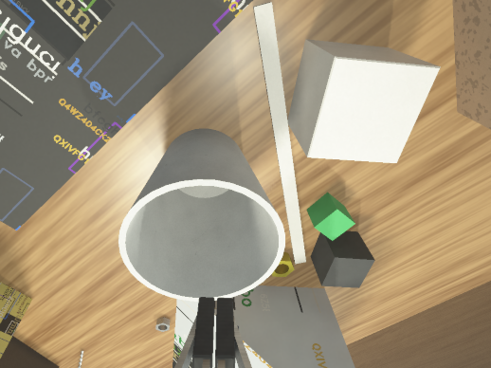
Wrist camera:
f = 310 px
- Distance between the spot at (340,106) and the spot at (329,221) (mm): 99 mm
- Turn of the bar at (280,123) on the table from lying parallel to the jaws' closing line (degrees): 75 degrees
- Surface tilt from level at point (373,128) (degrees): 0 degrees
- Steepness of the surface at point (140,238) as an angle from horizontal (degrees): 81 degrees
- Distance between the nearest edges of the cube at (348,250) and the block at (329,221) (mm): 7 mm
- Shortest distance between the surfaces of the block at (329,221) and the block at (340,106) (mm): 51 mm
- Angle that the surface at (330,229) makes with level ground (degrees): 0 degrees
